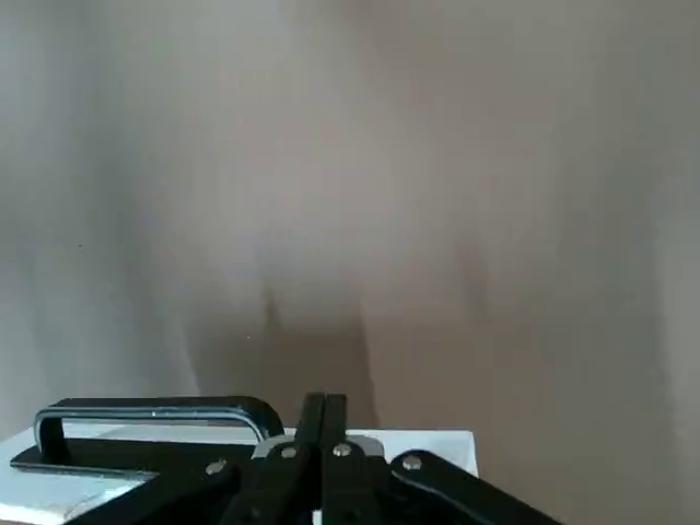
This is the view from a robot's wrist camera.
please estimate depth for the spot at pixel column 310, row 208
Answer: ~32.6cm
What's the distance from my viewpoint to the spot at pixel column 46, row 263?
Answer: ~44.2cm
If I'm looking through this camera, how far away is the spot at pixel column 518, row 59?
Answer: ~25.9cm
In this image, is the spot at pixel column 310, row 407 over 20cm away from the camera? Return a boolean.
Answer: false
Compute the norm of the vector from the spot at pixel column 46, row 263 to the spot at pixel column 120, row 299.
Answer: ~10.4cm
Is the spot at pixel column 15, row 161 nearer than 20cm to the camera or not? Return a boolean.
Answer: false
